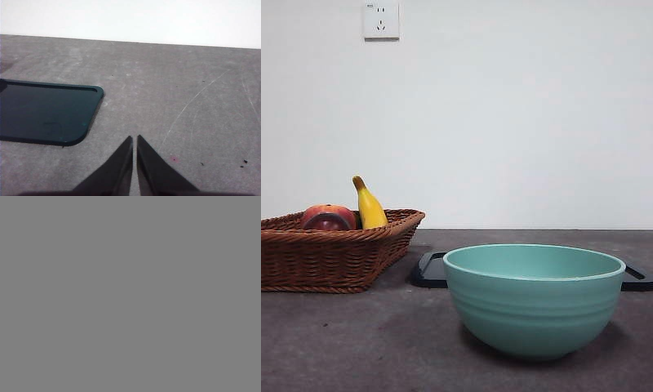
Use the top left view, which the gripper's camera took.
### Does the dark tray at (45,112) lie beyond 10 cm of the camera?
yes

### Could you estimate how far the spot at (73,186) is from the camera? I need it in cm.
21.7 cm

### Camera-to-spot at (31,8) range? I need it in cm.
66.1 cm

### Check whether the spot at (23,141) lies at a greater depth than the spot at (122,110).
no

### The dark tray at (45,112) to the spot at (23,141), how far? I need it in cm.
6.7 cm

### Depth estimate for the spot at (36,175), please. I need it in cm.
22.7 cm

